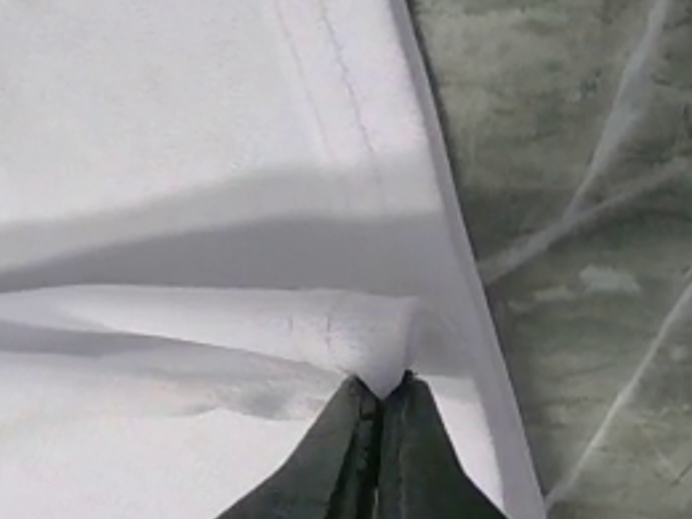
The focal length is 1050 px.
which is nearer, point (318, 379) or point (416, 190)
Pretty sure it's point (416, 190).
How far is point (187, 427) beyond point (315, 176) as seen from the camera in centimetres?
5.1 centimetres farther.
How far is point (318, 379) located from point (187, 427) in centimetres?
Close to 4.3 centimetres.
Estimate how far point (610, 73) lies from point (315, 176) in the physical scene. Give it in centimetres.
I'd say 4.8 centimetres.
